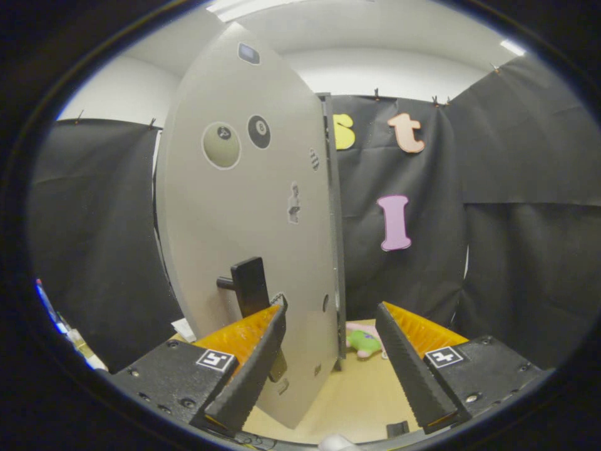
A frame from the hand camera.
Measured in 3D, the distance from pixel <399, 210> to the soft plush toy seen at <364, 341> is 707 mm.
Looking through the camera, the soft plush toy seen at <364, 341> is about 600 mm away.
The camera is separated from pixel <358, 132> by 934 mm.
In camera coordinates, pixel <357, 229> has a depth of 985 mm.
